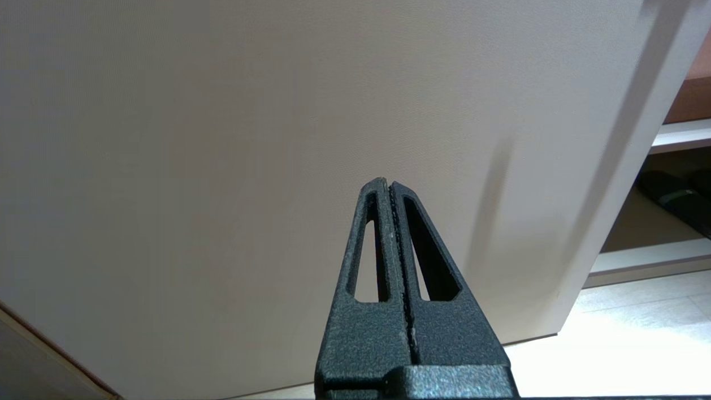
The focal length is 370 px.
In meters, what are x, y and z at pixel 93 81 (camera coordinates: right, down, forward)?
(-0.257, -0.116, 0.357)

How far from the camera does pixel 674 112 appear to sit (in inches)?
26.38

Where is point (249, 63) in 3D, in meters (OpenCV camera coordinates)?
(-0.106, -0.136, 0.367)

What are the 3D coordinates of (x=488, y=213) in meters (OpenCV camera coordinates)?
(0.199, 0.020, 0.548)

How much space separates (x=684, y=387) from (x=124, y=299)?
3.503 feet

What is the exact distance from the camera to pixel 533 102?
441 millimetres

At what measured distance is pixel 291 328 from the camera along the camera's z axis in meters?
0.660

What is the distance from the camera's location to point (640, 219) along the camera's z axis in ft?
3.250

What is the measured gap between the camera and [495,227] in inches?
22.47

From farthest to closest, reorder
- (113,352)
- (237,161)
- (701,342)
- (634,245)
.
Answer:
(634,245), (701,342), (113,352), (237,161)

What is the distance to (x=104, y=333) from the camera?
23.74 inches

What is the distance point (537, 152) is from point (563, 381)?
0.562m

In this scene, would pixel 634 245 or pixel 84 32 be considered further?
pixel 634 245

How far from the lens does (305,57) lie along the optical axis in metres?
0.371

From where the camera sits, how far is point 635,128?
0.490 m

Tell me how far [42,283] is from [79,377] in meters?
0.290

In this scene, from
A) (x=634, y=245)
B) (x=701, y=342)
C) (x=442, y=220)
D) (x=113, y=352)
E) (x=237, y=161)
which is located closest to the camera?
(x=237, y=161)

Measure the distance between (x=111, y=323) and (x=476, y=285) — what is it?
62.6 centimetres

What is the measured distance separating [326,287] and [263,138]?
28.6cm

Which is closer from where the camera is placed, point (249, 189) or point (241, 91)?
point (241, 91)

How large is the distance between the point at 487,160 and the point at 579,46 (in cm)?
16.1

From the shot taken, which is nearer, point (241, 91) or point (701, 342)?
point (241, 91)

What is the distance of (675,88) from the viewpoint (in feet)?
1.510
